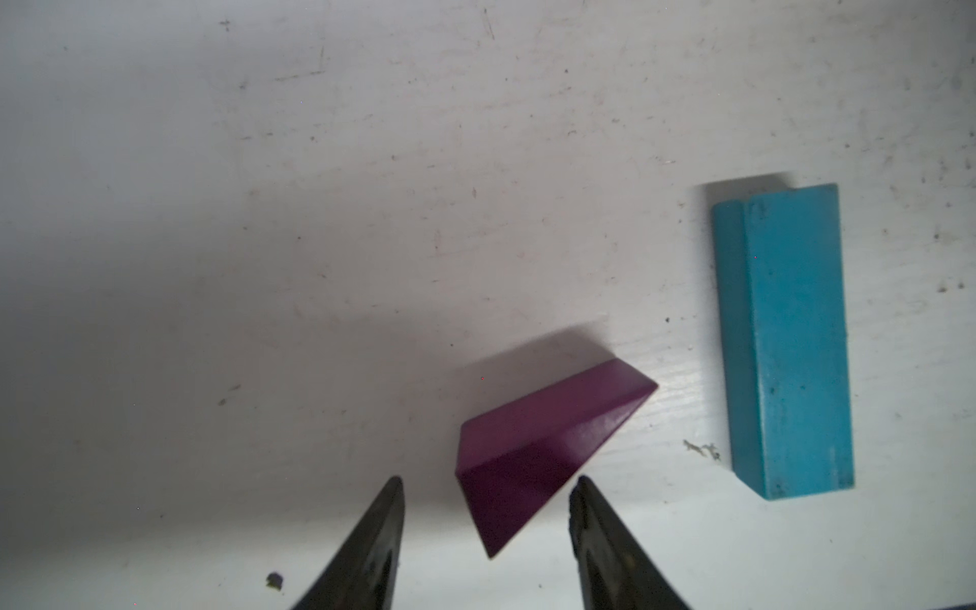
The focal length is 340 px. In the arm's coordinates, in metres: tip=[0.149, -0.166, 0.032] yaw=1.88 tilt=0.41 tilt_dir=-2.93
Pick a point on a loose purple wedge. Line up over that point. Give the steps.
Loose purple wedge: at (539, 449)
Spot straight below the gripper: (486, 492)
Error right in the image ≈ 0.014 m
Error up in the image ≈ 0.013 m
Image right, in the arm's axes = (cos(yaw), sin(yaw)) = (cos(1.88), sin(1.88)) = (-0.304, 0.953)
Image up, in the arm's axes = (-sin(yaw), cos(yaw)) = (-0.953, -0.304)
Move = error right × image right + error up × image up = 0.014 × (-0.304, 0.953) + 0.013 × (-0.953, -0.304) = (-0.017, 0.009) m
Goal = tip + move = (0.149, -0.166) + (-0.017, 0.009) = (0.132, -0.157) m
Length of the move = √((-0.017)² + 0.009²) = 0.019 m
Lined up already (within 0.02 m)? 0.019 < 0.02, so yes
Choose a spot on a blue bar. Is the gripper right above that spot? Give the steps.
Blue bar: at (787, 343)
Spot straight below the gripper: (486, 492)
Error right in the image ≈ 0.091 m
Error up in the image ≈ 0.036 m
Image right, in the arm's axes = (cos(yaw), sin(yaw)) = (cos(1.88), sin(1.88)) = (-0.304, 0.953)
Image up, in the arm's axes = (-sin(yaw), cos(yaw)) = (-0.953, -0.304)
Move = error right × image right + error up × image up = 0.091 × (-0.304, 0.953) + 0.036 × (-0.953, -0.304) = (-0.062, 0.076) m
Goal = tip + move = (0.149, -0.166) + (-0.062, 0.076) = (0.087, -0.090) m
Length of the move = √((-0.062)² + 0.076²) = 0.098 m
Lined up (within 0.02 m)? 0.098 ≥ 0.02, so no
